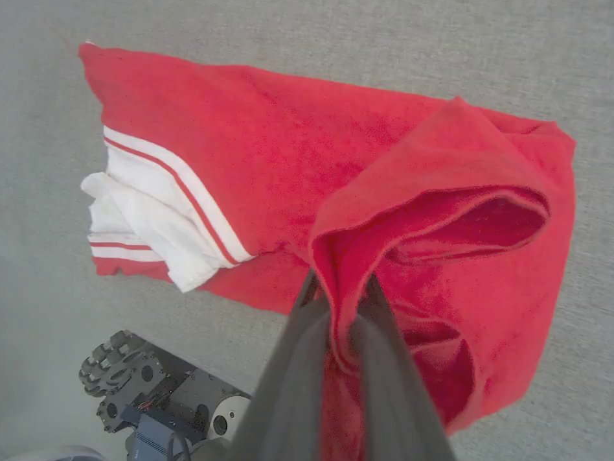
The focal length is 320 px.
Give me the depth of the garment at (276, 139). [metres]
0.193 metres

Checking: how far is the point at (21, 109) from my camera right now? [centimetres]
33.8 centimetres

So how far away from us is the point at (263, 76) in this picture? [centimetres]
19.5 centimetres

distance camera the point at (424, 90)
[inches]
6.8 inches

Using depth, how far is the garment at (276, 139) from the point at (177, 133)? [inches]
2.7 inches

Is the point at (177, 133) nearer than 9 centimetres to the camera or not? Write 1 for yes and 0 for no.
0

